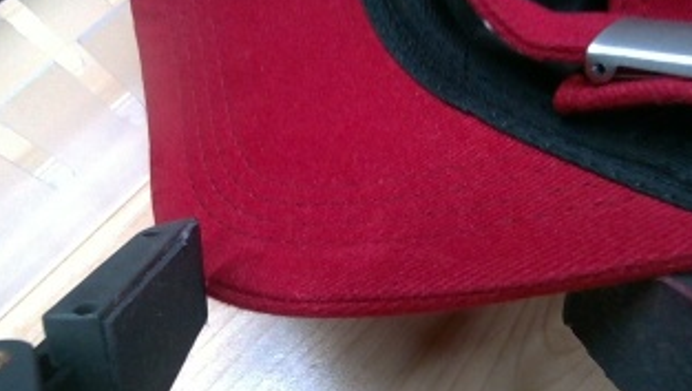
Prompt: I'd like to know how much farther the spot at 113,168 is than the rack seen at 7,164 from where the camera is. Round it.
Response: About 0.03 metres

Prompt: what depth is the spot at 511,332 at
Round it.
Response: About 0.14 metres

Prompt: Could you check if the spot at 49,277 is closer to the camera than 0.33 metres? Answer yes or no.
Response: Yes

